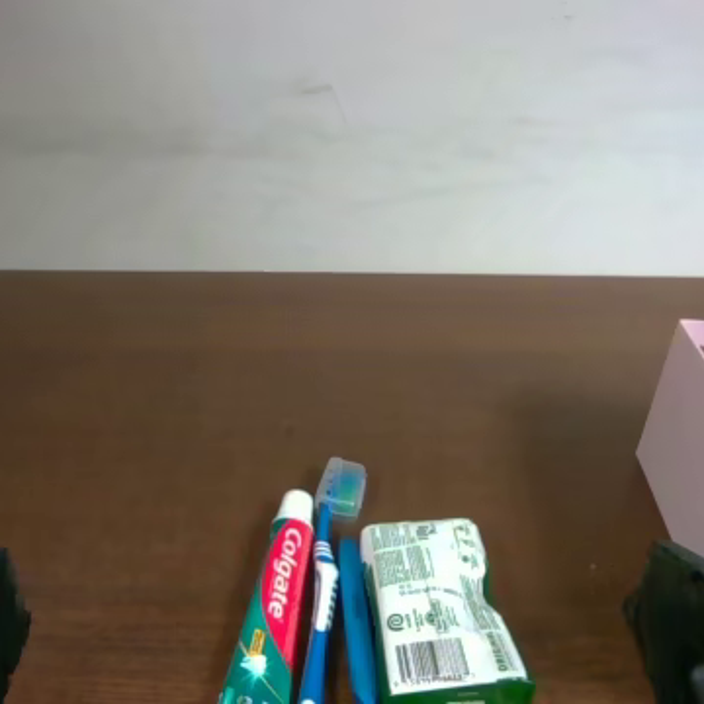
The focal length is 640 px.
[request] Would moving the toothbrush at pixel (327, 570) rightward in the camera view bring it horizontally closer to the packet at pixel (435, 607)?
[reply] yes
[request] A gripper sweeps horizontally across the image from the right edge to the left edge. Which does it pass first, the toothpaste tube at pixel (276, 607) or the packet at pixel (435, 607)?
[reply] the packet
